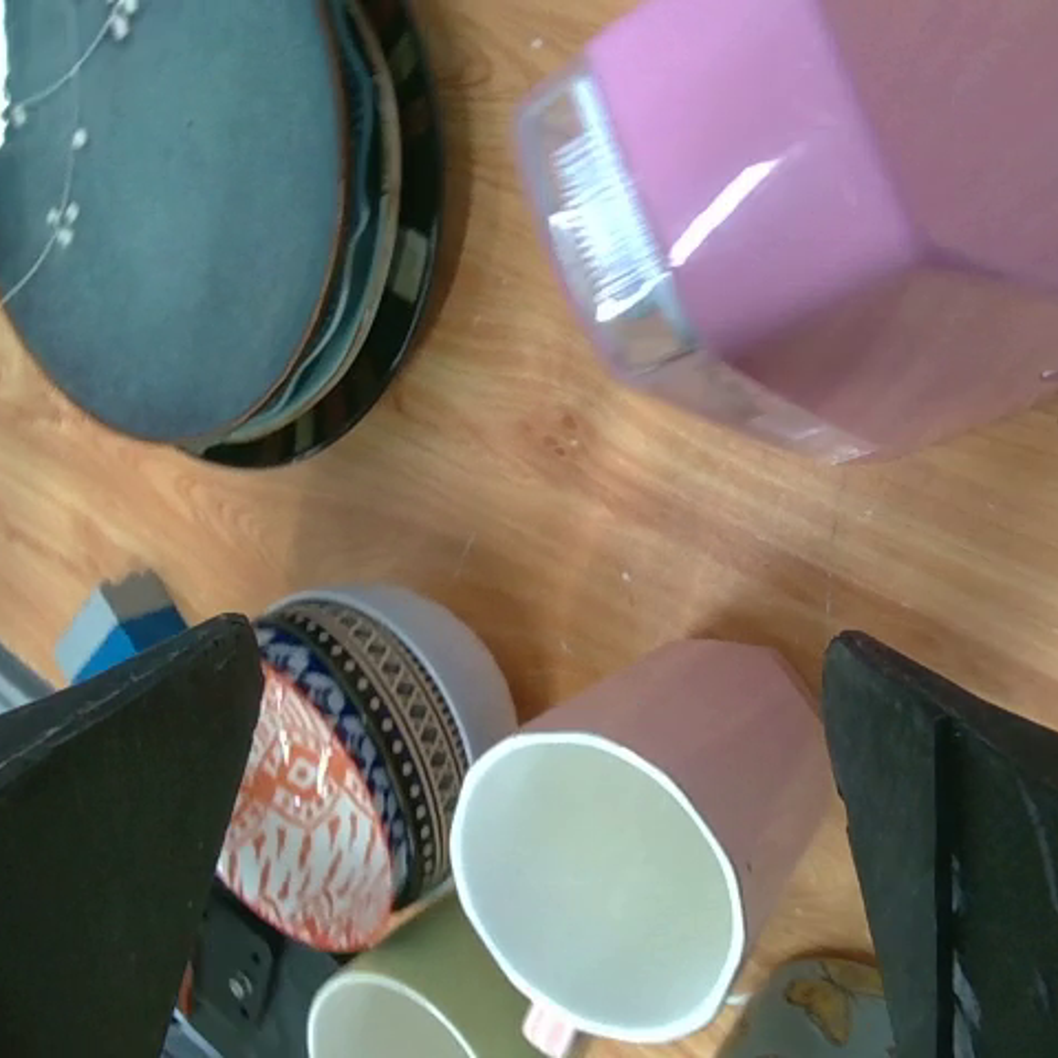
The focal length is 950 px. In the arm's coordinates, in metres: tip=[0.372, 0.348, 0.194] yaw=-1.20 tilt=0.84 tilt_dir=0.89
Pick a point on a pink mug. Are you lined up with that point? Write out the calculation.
Pink mug: at (640, 810)
Where the gripper would land if it went straight down: (827, 495)
Gap right in the image ≈ -0.025 m
Gap up in the image ≈ -0.075 m
Image right, in the arm's axes = (cos(yaw), sin(yaw)) = (cos(-1.20), sin(-1.20)) = (0.362, -0.932)
Image up, in the arm's axes = (-sin(yaw), cos(yaw)) = (0.932, 0.362)
Move = gap right × image right + gap up × image up = -0.025 × (0.362, -0.932) + (-0.075) × (0.932, 0.362) = (-0.079, -0.004) m
New position = tip + move = (0.372, 0.348) + (-0.079, -0.004) = (0.293, 0.344) m
Distance to move = √((-0.079)² + (-0.004)²) = 0.079 m
Lined up (within 0.02 m)? 0.079 ≥ 0.02, so no
